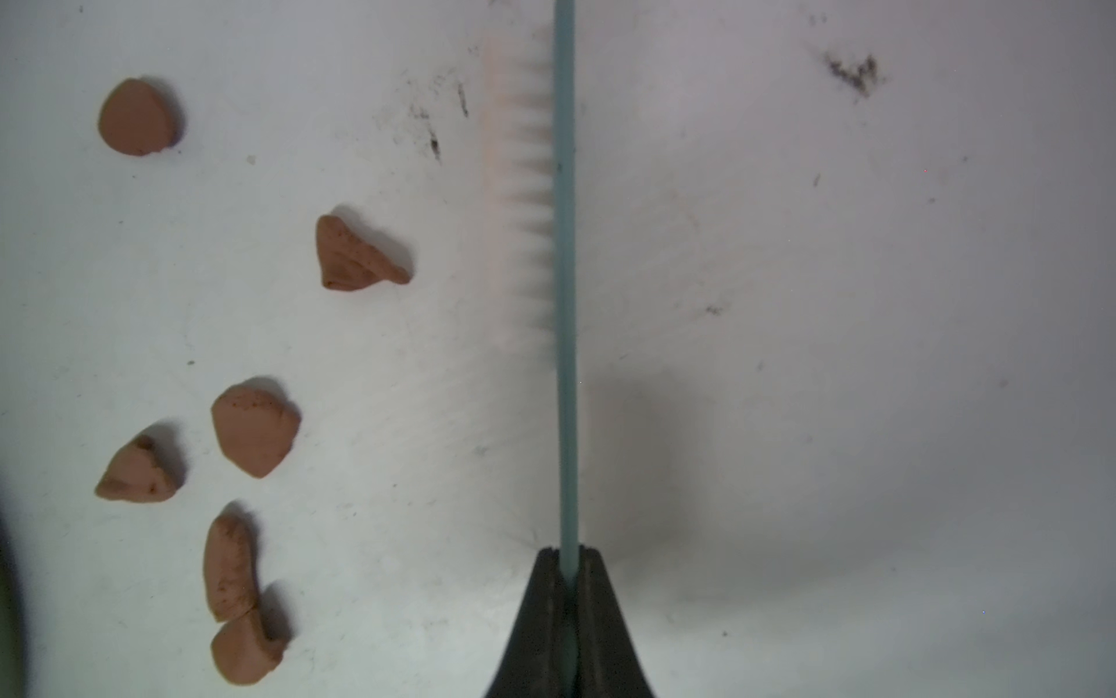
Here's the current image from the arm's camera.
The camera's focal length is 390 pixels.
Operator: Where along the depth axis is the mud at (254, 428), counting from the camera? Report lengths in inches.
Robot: 4.6
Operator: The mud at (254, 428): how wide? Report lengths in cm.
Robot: 2.6
